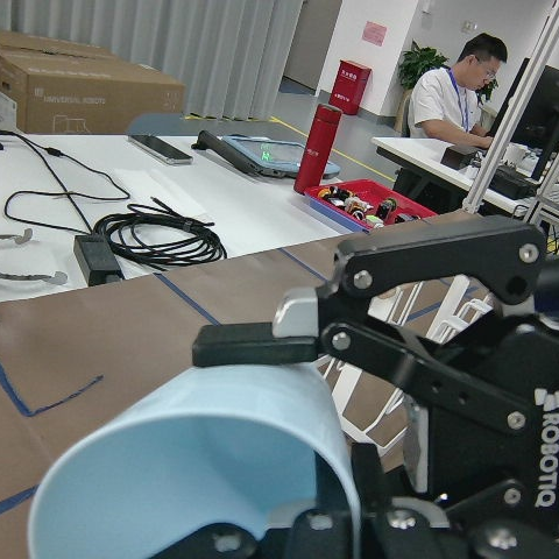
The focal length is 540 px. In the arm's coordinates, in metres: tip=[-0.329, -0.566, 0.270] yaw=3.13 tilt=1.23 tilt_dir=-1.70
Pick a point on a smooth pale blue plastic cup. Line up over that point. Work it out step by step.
Smooth pale blue plastic cup: at (220, 445)
Where the gripper would land: below the picture
Gap right in the picture ≈ -0.039 m
Gap up in the picture ≈ 0.020 m
Picture right, in the arm's axes = (cos(yaw), sin(yaw)) = (cos(3.13), sin(3.13)) = (-1.000, 0.012)
Picture up, in the arm's axes = (-sin(yaw), cos(yaw)) = (-0.012, -1.000)
Move = gap right * picture right + gap up * picture up = -0.039 * (-1.000, 0.012) + 0.020 * (-0.012, -1.000) = (0.039, -0.020) m
New position = tip + move = (-0.329, -0.566) + (0.039, -0.020) = (-0.290, -0.586) m
Distance to move = sqrt(0.039^2 + (-0.020)^2) = 0.044 m
Already lined up (within 0.02 m)? 0.044 >= 0.02, so no
